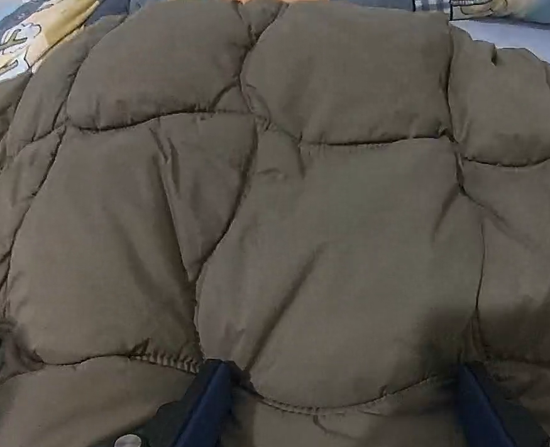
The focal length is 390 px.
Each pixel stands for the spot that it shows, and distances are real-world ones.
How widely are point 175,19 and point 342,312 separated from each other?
0.526ft

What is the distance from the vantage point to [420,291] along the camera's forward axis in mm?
101

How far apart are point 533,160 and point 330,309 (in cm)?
10.7

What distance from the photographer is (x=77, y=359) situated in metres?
0.102

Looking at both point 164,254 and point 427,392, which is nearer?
point 427,392

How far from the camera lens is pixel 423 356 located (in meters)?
0.094

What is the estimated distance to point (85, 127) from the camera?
164 mm

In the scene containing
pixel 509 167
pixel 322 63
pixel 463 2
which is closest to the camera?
pixel 509 167

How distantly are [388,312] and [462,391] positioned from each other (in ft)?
0.099

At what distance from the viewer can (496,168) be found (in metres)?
0.131

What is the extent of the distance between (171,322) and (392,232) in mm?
72

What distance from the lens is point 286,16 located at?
0.171 meters

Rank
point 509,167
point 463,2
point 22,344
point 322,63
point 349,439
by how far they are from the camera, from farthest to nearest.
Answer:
point 463,2
point 322,63
point 509,167
point 22,344
point 349,439

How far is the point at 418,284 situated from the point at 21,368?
0.133m

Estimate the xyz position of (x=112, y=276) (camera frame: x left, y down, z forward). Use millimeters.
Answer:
(51, 15, 113)

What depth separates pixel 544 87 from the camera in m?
0.156

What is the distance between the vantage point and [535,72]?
16.3 cm

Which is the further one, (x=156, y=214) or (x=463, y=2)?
(x=463, y=2)

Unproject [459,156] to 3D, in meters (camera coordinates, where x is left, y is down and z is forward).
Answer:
(-0.070, -0.027, 0.136)

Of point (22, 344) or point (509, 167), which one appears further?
point (509, 167)

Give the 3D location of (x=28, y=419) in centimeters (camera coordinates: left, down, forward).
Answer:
(7.9, 5.5, 8.9)

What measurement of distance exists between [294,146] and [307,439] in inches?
4.00

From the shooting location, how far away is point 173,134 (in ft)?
0.485
